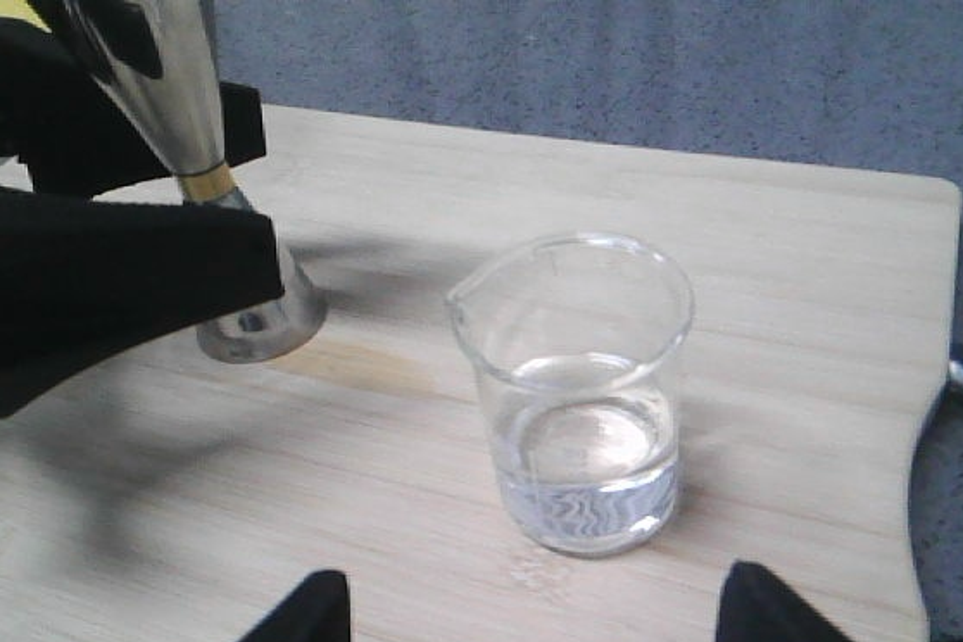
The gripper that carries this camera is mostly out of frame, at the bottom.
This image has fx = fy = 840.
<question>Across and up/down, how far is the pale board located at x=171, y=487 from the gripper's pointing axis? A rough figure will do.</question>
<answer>left by 10 cm, then down by 3 cm</answer>
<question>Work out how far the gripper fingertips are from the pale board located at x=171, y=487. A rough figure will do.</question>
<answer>15 cm</answer>
